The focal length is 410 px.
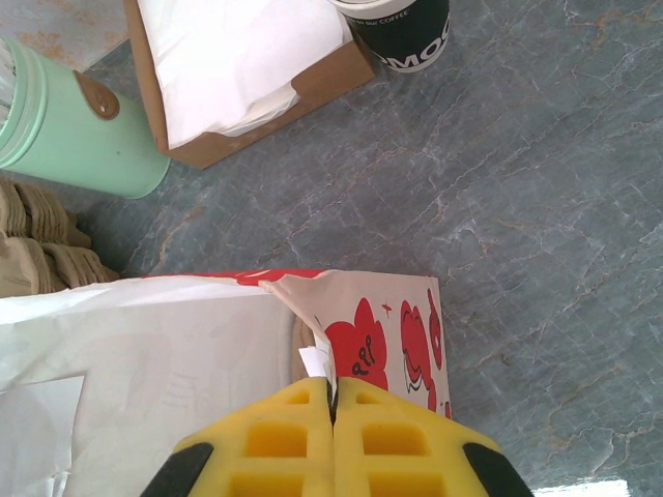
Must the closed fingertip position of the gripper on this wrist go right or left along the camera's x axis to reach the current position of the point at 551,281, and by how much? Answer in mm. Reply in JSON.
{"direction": "right", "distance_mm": 156}

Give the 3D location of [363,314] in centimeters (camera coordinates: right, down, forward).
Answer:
(0.9, 2.3, 13.3)

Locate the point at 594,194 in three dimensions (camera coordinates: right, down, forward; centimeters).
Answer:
(18.4, -3.6, 28.5)

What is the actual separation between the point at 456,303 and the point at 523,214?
84mm

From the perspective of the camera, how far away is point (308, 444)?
6.5 cm

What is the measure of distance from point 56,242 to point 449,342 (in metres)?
0.403

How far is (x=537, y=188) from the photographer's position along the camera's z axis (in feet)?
0.985

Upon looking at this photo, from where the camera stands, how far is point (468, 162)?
1.054 feet

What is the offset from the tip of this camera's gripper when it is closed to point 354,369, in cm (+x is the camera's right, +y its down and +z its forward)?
(0.5, 0.1, 2.4)

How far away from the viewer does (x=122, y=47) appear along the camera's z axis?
0.498 metres

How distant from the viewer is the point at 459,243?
0.318 meters

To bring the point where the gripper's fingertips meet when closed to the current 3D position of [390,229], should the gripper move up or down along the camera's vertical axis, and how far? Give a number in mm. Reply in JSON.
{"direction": "up", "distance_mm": 48}

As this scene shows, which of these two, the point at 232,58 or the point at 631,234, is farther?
the point at 232,58

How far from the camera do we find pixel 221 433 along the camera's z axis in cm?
6.7

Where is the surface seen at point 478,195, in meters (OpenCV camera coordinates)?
(0.111, -0.039, 0.316)

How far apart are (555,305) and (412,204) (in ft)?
0.428

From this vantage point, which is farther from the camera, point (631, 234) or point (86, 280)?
point (86, 280)

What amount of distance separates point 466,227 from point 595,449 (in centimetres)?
17.5

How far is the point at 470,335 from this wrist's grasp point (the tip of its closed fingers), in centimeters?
24.1

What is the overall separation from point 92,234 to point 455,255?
422 millimetres

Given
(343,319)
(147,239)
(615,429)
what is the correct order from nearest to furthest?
(343,319) < (615,429) < (147,239)

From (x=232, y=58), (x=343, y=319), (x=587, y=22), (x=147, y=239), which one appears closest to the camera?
(x=343, y=319)

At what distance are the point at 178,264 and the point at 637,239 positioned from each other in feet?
1.323

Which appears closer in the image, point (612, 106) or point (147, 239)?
point (612, 106)

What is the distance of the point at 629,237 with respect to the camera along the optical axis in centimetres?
27.5

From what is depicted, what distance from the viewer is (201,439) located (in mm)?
65

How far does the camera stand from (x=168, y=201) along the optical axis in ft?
1.449
